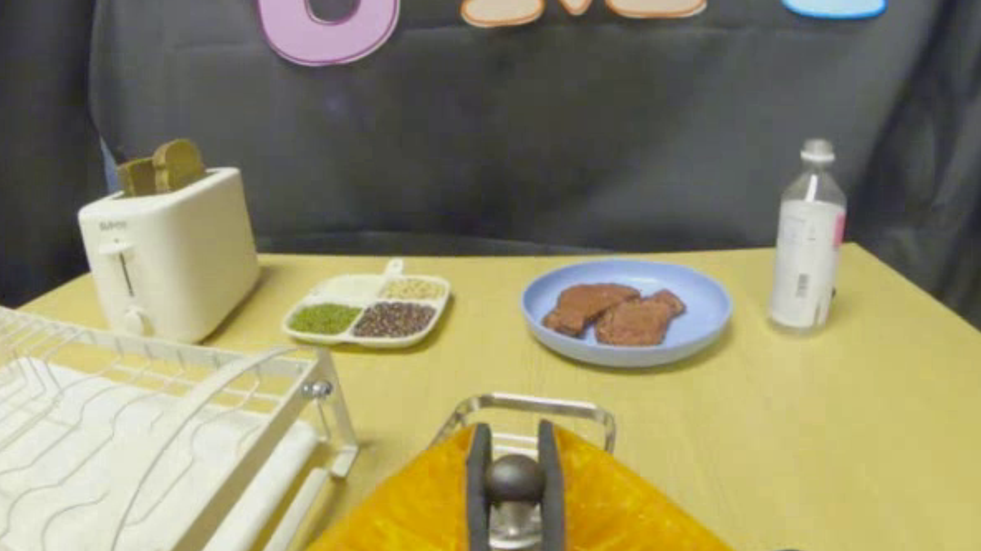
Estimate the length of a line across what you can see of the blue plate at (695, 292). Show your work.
Real span ≈ 21.0 cm
Opposite edges: (523, 312), (730, 312)
Apparent span = 730 - 523 = 207 px
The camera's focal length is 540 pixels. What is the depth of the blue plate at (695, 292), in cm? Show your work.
Distance from the camera = focal length · real span / apparent span = 540 · 21.0 / 207 = 54.8 cm
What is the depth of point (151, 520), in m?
0.228
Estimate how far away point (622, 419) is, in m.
0.386
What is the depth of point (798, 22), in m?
0.689
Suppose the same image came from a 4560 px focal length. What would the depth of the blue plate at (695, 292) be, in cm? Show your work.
Distance from the camera = focal length · real span / apparent span = 4560 · 21.0 / 207 = 462.6 cm
